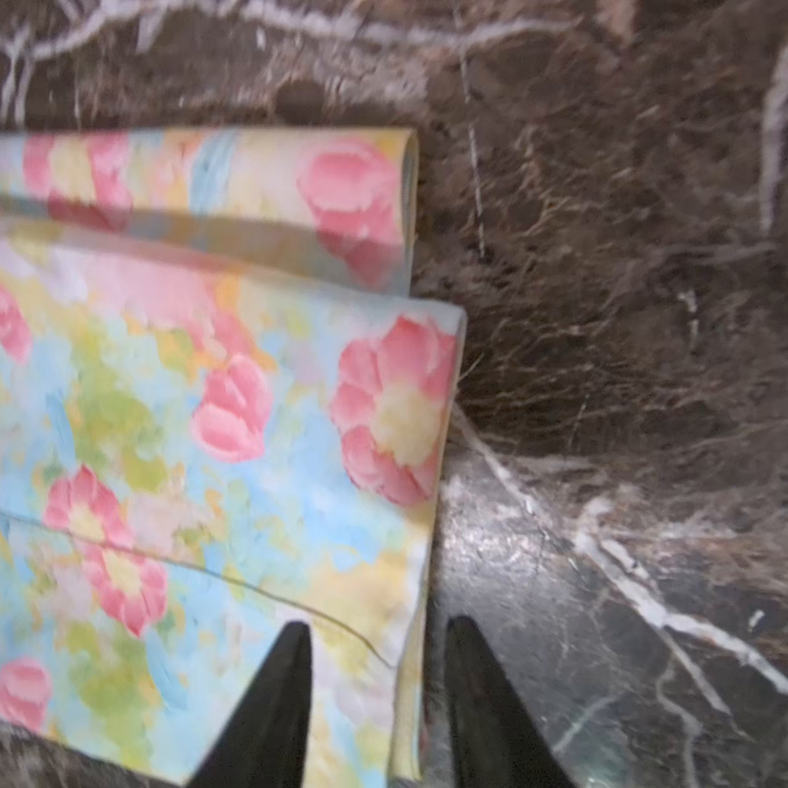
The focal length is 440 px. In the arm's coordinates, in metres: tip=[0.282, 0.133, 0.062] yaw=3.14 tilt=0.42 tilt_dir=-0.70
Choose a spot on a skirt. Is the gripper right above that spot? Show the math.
Skirt: at (92, 408)
Spot straight below the gripper: (416, 561)
Offset right in the image ~ -0.124 m
Offset up in the image ~ 0.029 m
Image right, in the arm's axes = (cos(yaw), sin(yaw)) = (cos(3.14), sin(3.14)) = (-1.000, 0.002)
Image up, in the arm's axes = (-sin(yaw), cos(yaw)) = (-0.002, -1.000)
Move = offset right * image right + offset up * image up = -0.124 * (-1.000, 0.002) + 0.029 * (-0.002, -1.000) = (0.124, -0.029) m
Target = tip + move = (0.282, 0.133) + (0.124, -0.029) = (0.406, 0.104) m
Distance to move = sqrt(0.124**2 + (-0.029)**2) = 0.127 m
Lined up (within 0.02 m)? 0.127 >= 0.02, so no
